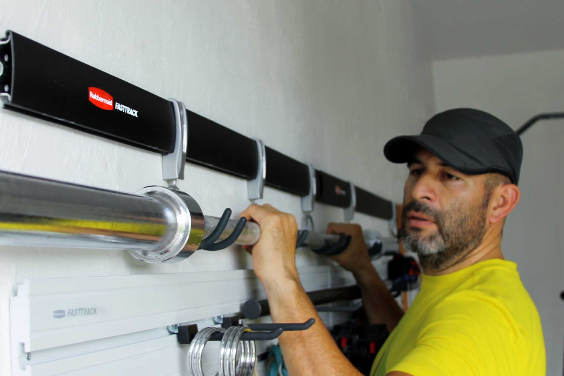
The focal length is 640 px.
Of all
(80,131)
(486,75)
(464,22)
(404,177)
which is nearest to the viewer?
(80,131)

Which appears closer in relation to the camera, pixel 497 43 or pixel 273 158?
pixel 273 158

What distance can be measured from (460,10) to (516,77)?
3.31 feet

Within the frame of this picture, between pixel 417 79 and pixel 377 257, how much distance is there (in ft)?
5.64

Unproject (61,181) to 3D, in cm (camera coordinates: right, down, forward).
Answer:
(-18, -1, 52)

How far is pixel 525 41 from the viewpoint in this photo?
12.5ft

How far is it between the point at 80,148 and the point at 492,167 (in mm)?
1000

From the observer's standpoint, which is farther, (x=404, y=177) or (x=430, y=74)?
(x=430, y=74)

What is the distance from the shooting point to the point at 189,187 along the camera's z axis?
0.92 meters

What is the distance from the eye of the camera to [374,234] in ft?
6.00

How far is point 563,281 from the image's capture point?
3869mm

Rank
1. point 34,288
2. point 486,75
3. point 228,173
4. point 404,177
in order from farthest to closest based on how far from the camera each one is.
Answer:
point 486,75 → point 404,177 → point 228,173 → point 34,288

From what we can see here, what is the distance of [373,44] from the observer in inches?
89.4

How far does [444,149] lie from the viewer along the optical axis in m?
1.41

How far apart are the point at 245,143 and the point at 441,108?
327 cm

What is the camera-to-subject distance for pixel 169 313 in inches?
31.7

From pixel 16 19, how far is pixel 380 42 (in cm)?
195

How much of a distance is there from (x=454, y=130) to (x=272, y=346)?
2.11 feet

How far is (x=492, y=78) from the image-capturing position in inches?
162

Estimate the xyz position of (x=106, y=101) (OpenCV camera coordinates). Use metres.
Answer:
(-0.19, -0.09, 0.67)

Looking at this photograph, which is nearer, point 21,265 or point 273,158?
point 21,265

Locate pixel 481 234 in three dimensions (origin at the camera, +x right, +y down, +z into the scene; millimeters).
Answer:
(443, 103, 1453)

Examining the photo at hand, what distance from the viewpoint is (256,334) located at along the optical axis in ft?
2.69
